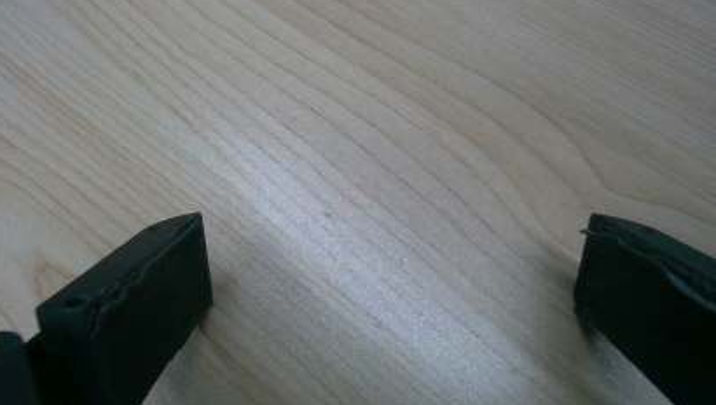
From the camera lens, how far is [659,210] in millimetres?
107

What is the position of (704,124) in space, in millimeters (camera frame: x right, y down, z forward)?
(111, -25, 120)

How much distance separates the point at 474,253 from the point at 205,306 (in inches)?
2.76

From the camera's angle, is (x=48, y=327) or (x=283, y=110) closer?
(x=48, y=327)

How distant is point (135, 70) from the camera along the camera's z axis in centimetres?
13.2

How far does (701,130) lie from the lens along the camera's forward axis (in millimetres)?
119

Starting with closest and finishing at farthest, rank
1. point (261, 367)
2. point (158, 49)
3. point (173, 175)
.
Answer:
point (261, 367) → point (173, 175) → point (158, 49)

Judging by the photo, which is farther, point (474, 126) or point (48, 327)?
point (474, 126)

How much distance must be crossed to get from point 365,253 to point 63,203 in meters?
0.089

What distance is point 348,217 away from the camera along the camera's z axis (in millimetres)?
107

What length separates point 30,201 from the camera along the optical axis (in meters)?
0.109

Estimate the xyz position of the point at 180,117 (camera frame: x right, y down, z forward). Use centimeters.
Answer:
(-5.7, -2.8, 12.3)

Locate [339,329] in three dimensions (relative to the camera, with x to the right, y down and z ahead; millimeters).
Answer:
(-4, 31, 93)

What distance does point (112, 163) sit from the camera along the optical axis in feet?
0.378

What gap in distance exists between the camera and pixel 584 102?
0.125 m

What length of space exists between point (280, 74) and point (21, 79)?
0.294ft

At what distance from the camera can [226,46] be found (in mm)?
137

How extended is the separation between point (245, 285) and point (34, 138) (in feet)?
0.286

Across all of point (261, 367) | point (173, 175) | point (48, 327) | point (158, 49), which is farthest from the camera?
point (158, 49)

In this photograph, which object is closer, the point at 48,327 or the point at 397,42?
the point at 48,327

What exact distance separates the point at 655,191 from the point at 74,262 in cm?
16.4

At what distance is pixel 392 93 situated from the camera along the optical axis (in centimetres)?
12.7

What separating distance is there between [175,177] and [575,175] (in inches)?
4.68
